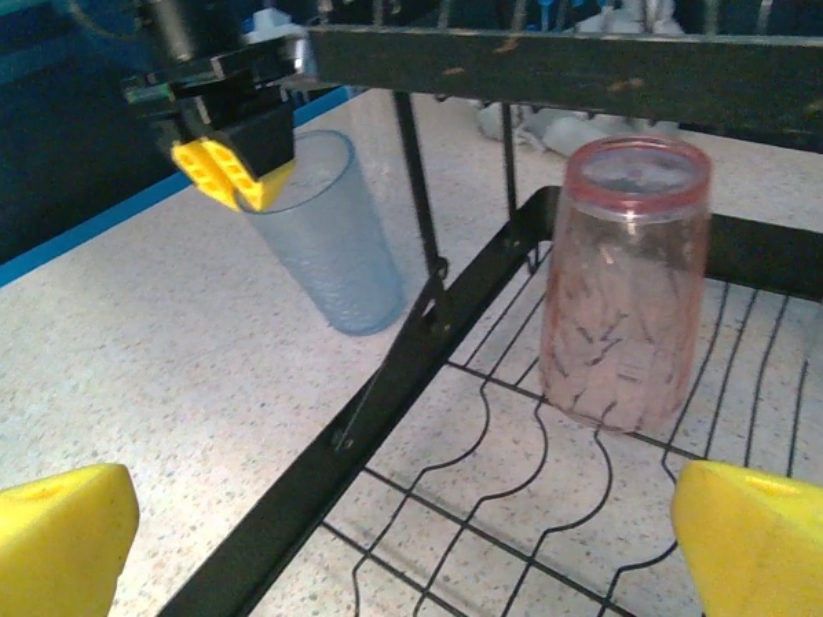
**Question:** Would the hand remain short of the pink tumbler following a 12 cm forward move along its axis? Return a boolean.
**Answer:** true

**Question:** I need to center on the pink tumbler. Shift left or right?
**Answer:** right

